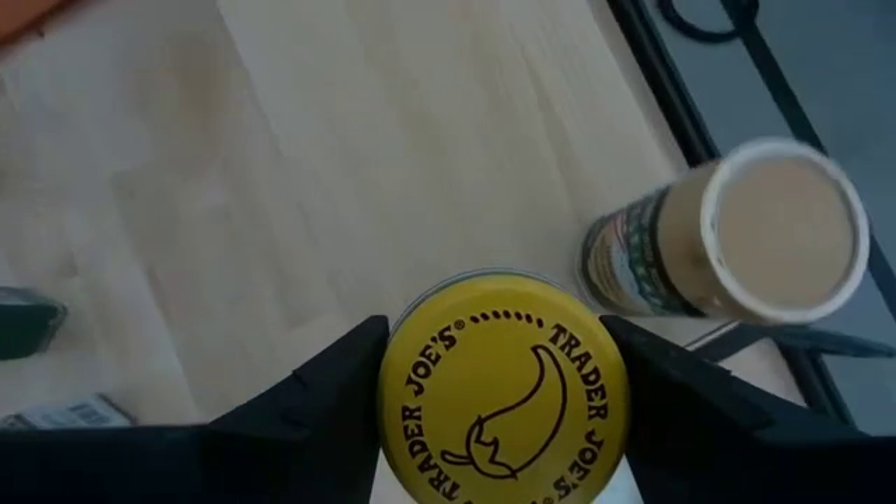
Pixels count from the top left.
Query: Any idea how wide the tan-lidded jar located at column 744, row 240 is?
A: 27 mm
B: 14 mm
C: 7 mm
D: 52 mm
Result: D
Query: Report the depth value at the tan-lidded jar located at column 744, row 240.
A: 141 mm
B: 70 mm
Result: A
Query: distance from camera to the yellow-lidded spice jar located at column 500, row 388?
A: 79 mm
B: 37 mm
Result: A
